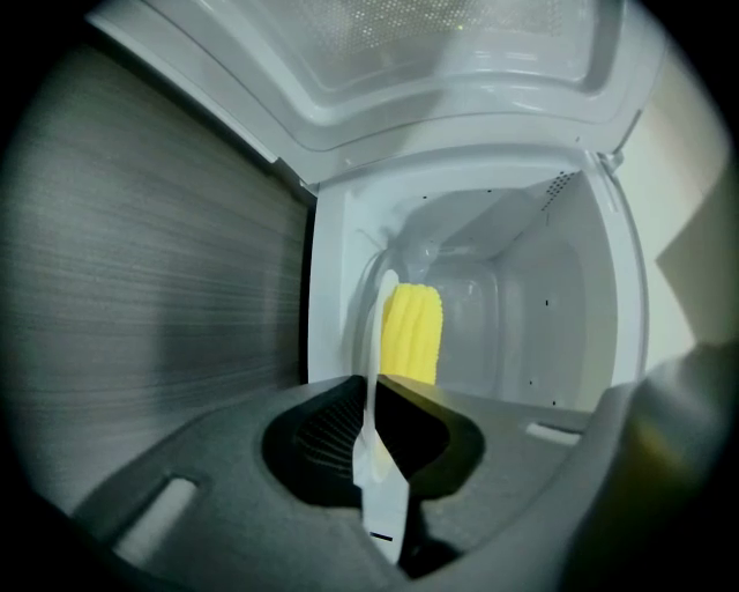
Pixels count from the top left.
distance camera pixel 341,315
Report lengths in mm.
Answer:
114 millimetres.
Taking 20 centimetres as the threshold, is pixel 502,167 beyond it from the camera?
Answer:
No.
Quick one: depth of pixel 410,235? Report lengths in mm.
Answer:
241 millimetres.
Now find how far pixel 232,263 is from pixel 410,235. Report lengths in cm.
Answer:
21.9 centimetres.
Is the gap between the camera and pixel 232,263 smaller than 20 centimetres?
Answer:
Yes.
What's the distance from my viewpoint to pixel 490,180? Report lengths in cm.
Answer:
9.8 centimetres.
